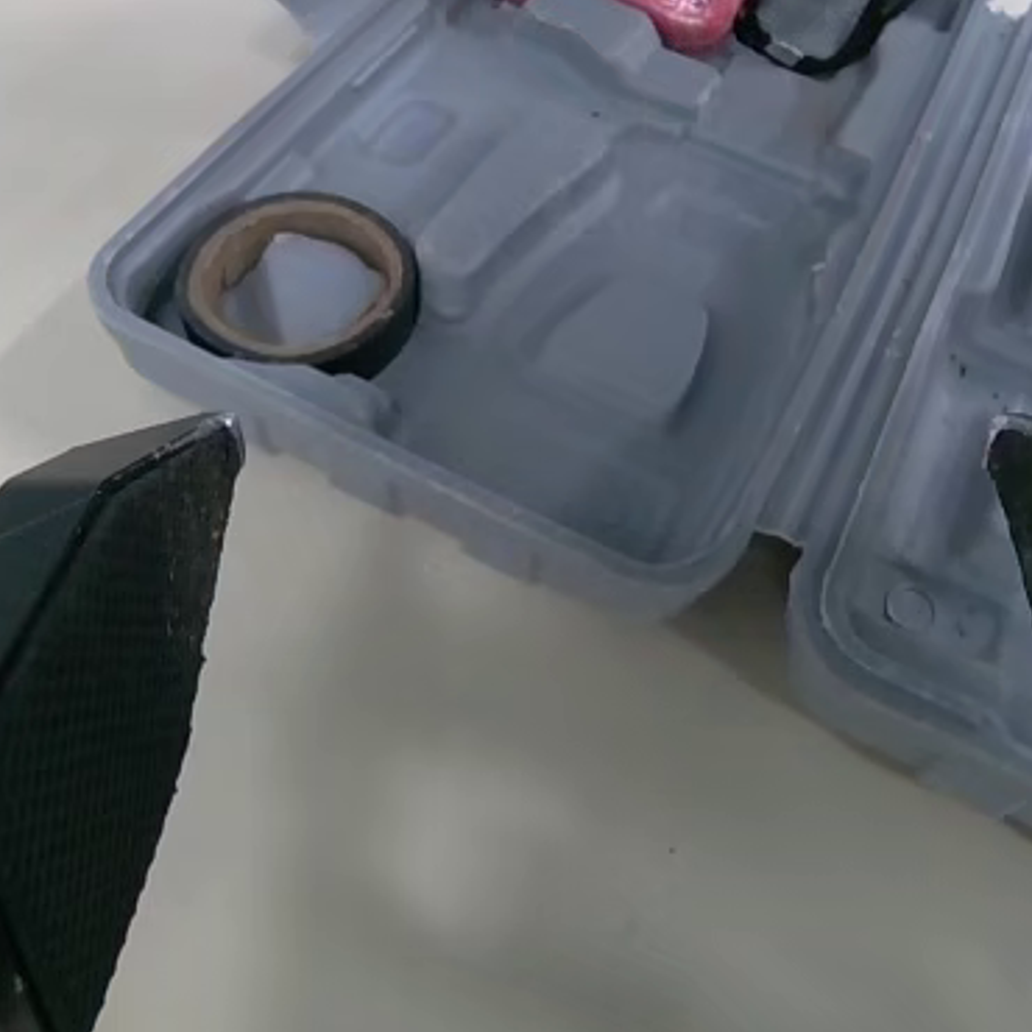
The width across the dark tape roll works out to 4 centimeters.
